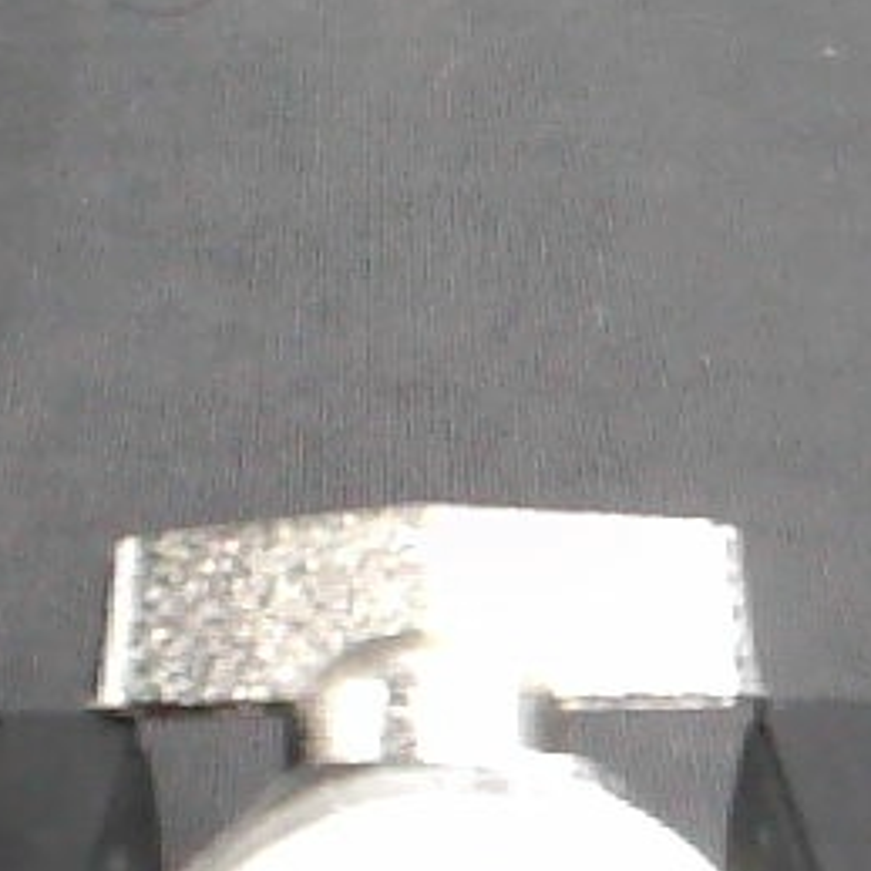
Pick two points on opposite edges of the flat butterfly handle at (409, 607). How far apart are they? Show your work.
True size ≈ 5.0 cm
Opposite edges: (109, 607), (744, 607)
Apparent size = 744 − 109 = 635 px
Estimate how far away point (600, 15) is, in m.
0.667
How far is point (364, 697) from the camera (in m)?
0.110
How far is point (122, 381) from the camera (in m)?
0.517
